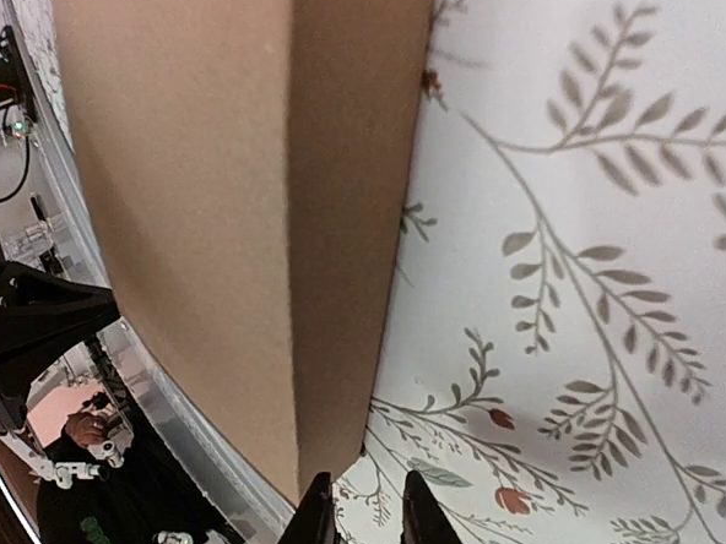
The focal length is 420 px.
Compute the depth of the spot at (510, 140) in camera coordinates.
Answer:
6.2 centimeters
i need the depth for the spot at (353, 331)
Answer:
9.0 centimeters
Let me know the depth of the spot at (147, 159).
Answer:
8.2 centimeters
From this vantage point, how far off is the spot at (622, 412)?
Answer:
6.7 centimeters
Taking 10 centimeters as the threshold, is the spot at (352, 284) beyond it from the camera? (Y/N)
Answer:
N
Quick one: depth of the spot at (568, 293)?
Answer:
6.6 centimeters
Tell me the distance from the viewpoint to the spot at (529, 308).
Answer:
7.3 centimeters
